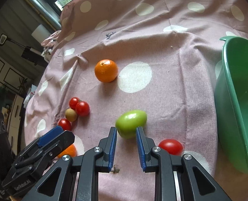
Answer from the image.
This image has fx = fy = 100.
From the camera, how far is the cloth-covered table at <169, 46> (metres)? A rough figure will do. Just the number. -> 0.17
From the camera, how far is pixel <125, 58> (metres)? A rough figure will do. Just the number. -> 0.22
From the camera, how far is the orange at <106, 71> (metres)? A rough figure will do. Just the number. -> 0.18
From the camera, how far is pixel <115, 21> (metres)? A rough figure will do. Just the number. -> 0.32
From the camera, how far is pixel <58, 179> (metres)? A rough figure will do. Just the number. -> 0.04
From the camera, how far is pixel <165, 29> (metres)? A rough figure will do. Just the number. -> 0.22
